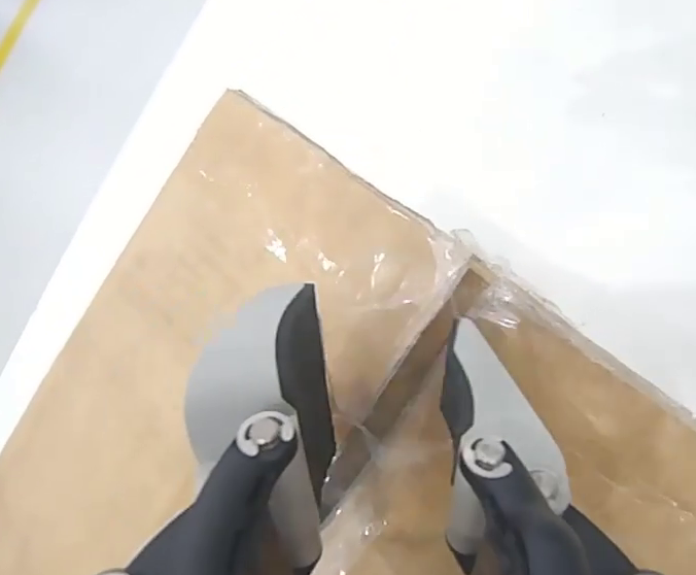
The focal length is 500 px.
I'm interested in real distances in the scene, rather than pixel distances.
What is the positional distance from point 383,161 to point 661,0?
194 mm

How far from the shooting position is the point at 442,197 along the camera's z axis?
322 mm

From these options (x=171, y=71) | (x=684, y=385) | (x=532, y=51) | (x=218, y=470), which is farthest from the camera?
(x=171, y=71)

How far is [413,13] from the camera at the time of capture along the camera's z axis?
1.180 feet

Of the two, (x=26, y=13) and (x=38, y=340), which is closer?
(x=38, y=340)

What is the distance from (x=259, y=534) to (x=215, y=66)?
429 mm

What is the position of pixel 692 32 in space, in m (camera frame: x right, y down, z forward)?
(0.200, -0.149, 0.276)

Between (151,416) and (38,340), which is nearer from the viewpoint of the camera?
(151,416)

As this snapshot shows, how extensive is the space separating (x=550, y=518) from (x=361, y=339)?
0.080 metres

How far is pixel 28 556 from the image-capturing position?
0.185m

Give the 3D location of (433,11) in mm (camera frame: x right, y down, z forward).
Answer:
(60, -192, 353)

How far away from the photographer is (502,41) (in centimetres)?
32.7

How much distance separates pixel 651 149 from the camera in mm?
274

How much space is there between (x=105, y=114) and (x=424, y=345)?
5.242 ft

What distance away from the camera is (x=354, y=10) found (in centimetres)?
38.2

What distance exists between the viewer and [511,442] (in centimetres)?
9.1

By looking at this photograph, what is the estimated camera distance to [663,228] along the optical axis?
262mm

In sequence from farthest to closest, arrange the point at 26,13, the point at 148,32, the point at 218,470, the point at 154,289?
the point at 26,13
the point at 148,32
the point at 154,289
the point at 218,470

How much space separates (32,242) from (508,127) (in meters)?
1.568

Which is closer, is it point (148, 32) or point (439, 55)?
point (439, 55)

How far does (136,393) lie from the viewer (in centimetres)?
17.7

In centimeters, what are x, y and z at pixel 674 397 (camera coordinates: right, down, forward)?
(17.2, 5.7, 23.9)

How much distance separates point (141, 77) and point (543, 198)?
143.9 cm
